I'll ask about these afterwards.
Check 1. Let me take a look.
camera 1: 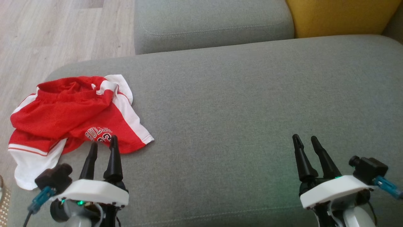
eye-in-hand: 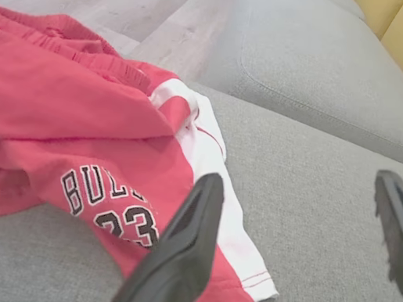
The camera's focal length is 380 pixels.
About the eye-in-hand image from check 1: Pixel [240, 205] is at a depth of 32.2 cm.
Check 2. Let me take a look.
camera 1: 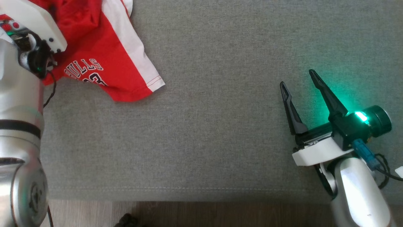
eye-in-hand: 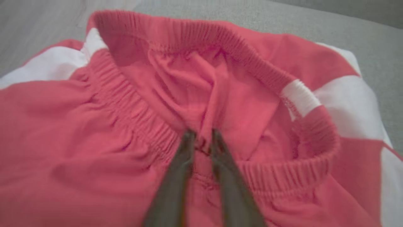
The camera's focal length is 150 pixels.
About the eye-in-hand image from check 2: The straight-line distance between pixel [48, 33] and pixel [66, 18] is 10.1 cm.
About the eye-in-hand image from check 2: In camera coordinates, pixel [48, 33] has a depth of 59.3 cm.
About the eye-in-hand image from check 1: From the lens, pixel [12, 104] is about 24.8 cm away.
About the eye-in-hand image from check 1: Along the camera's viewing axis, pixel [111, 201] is 24.0 cm out.
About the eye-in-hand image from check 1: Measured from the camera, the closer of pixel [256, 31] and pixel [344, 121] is pixel [344, 121].
